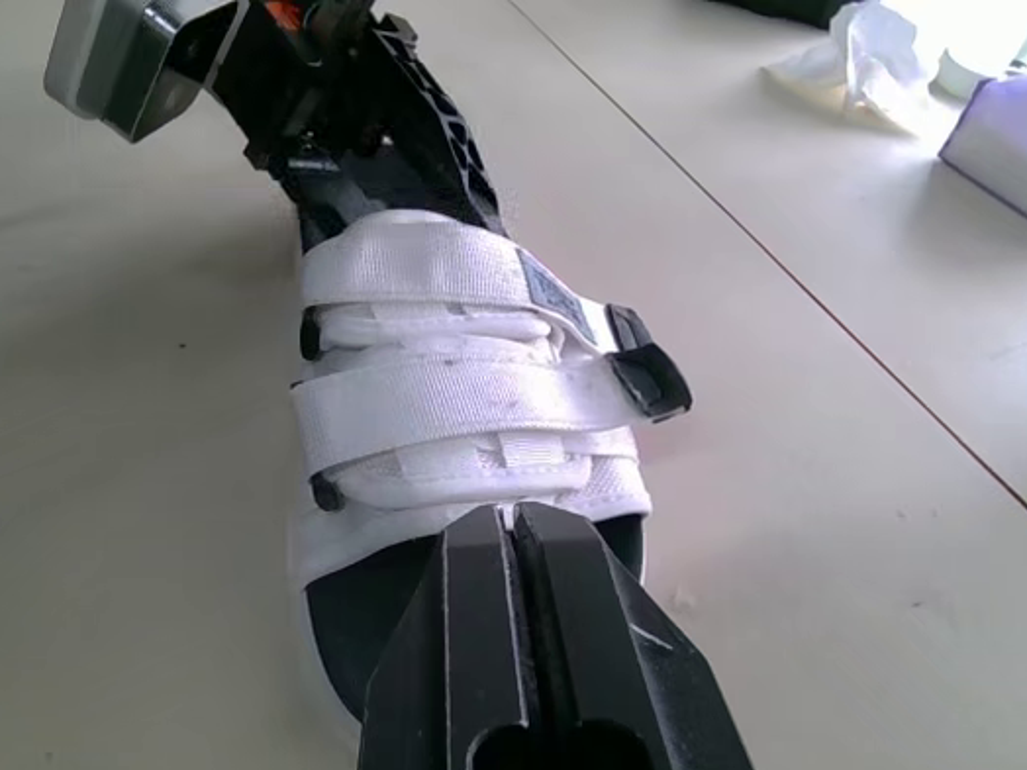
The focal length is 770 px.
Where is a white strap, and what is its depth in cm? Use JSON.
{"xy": [375, 410], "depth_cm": 19.2}
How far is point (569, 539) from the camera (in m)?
0.079
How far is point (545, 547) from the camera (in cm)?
7.7
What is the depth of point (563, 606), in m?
0.069
